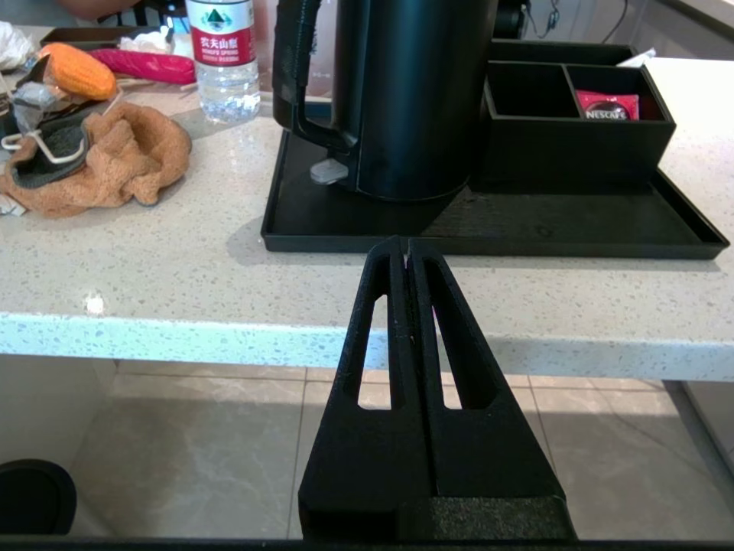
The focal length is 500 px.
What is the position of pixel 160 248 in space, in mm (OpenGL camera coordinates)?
(-165, 22, -391)

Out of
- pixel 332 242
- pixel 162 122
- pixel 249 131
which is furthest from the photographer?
pixel 249 131

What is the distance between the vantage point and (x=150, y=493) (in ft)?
3.728

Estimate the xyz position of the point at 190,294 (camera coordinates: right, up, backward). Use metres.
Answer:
(-0.128, -0.013, -0.356)

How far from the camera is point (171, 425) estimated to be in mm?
1265

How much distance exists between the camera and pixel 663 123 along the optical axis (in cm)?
44.5

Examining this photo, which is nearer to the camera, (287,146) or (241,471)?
(287,146)

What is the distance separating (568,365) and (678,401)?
4.181 ft

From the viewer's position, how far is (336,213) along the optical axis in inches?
17.00

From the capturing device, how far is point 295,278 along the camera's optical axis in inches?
14.68

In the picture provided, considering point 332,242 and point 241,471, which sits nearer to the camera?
point 332,242

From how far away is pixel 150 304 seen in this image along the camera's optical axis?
0.347 metres

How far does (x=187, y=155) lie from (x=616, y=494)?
1222 millimetres

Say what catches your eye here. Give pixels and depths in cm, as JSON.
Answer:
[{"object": "kettle", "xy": [415, 92], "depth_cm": 38.5}]

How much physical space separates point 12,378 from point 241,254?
0.862 meters

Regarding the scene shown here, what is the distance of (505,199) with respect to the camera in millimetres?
460

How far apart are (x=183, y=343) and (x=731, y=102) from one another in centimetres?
74.2

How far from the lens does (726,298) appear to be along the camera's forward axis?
37.9cm
